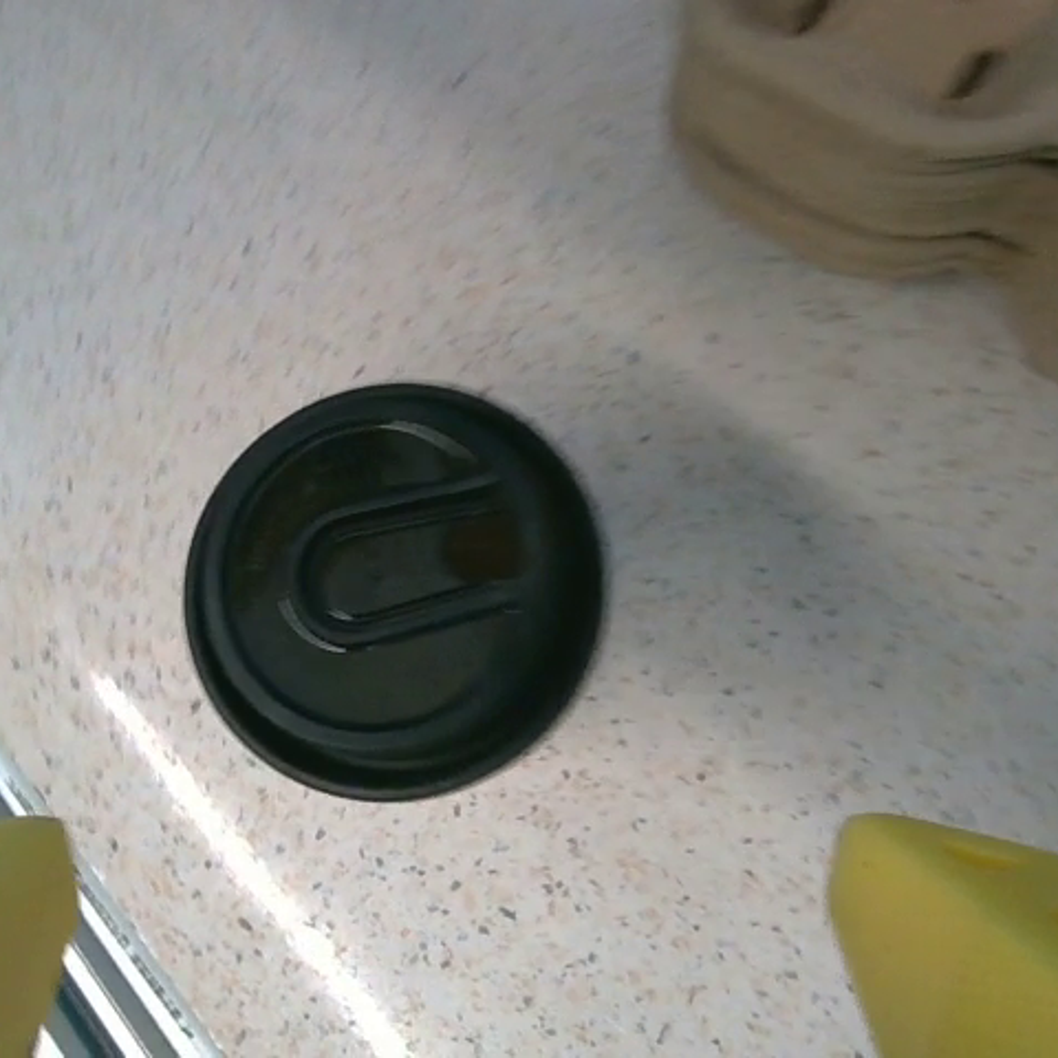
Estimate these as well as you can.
Q: In the picture, if the lid at (393, 578) slid a little to the left, would the sideways gap between the lid at (393, 578) and the brown pulp cup carrier at (898, 137) widen?
A: Yes
Q: Suppose the lid at (393, 578) stays put and the brown pulp cup carrier at (898, 137) is blown away from it. Would the brown pulp cup carrier at (898, 137) drift to the right in the photo?
A: Yes
Q: Viewed upside down, would the lid at (393, 578) look lower in the photo than the brown pulp cup carrier at (898, 137)?
A: No
